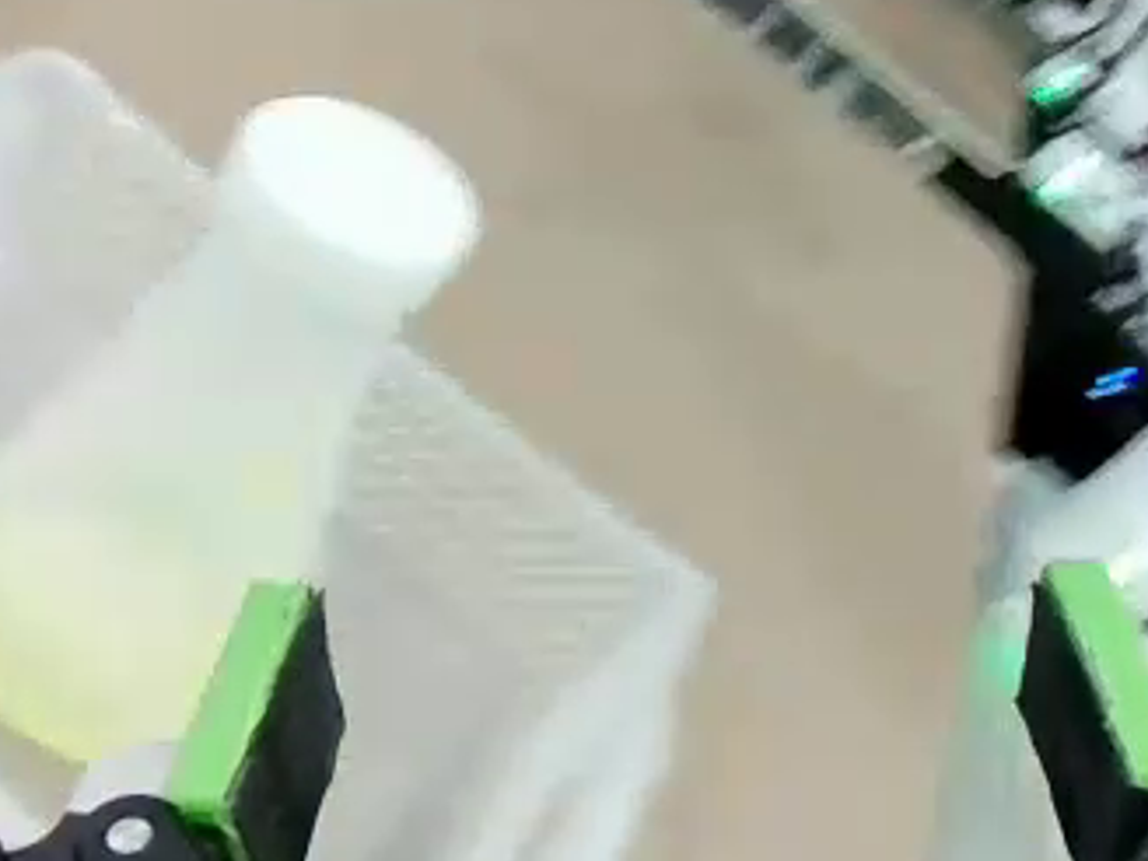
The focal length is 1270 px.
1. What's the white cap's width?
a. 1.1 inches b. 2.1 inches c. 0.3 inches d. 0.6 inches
b
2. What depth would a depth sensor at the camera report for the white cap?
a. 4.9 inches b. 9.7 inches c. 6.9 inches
b
